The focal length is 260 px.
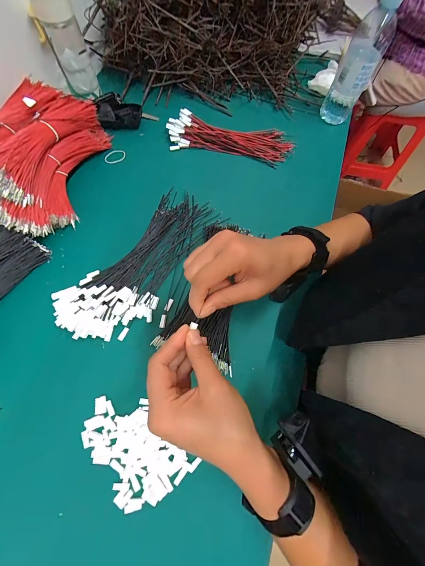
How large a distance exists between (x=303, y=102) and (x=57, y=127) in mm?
527

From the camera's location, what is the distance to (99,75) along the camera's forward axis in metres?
0.616

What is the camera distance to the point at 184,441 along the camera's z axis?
8.51 inches

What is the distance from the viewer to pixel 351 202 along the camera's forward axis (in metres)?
1.052

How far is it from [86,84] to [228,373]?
2.076 ft

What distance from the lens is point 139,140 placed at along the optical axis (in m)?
0.538

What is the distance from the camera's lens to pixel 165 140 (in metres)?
0.520

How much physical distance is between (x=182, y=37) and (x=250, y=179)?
310 millimetres

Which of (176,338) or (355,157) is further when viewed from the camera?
(355,157)

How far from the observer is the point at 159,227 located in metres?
0.455

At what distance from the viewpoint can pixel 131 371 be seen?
385mm

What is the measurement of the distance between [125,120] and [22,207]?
27.4 centimetres

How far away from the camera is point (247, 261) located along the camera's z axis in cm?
24.0

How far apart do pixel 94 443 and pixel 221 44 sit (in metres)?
0.770

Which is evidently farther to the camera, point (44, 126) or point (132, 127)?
point (132, 127)

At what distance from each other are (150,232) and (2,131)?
0.262 m

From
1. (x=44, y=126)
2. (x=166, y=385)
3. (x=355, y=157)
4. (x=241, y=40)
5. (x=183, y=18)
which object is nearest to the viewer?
(x=166, y=385)

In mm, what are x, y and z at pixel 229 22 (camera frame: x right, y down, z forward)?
(39, -578, 541)

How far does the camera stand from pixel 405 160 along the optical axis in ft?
4.306

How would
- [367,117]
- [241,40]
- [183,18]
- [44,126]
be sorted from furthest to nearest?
1. [367,117]
2. [241,40]
3. [183,18]
4. [44,126]

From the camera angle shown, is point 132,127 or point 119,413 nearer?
point 119,413

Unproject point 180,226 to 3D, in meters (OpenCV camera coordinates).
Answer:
(-0.056, -0.101, 0.462)

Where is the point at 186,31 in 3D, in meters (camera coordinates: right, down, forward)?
(-0.052, -0.511, 0.501)
